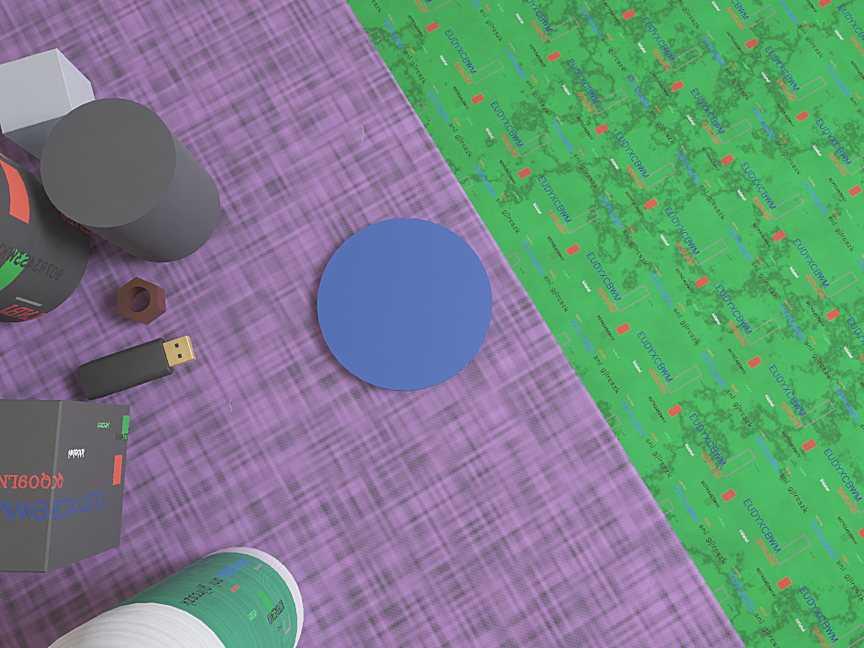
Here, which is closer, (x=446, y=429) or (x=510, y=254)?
(x=446, y=429)

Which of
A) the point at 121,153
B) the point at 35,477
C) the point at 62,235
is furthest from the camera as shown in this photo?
the point at 62,235

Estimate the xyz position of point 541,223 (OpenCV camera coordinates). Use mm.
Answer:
(189, -174, 1232)

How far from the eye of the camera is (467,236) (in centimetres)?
35.6

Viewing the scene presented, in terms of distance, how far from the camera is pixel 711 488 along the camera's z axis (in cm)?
116.6

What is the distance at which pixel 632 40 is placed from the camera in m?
1.281

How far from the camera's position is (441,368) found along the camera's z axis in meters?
0.342

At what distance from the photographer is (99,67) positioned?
369 mm

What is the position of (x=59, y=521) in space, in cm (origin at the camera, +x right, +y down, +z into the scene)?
(-14.6, 7.8, 27.9)

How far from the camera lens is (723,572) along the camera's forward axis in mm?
1147

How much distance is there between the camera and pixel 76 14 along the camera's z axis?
37.4 centimetres

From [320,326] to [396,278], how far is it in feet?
0.143

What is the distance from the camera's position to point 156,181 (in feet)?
0.968

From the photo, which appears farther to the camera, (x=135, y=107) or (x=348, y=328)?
(x=348, y=328)

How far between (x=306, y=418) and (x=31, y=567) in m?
0.126

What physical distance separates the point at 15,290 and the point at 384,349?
6.43 inches

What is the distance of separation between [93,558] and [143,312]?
0.117 meters
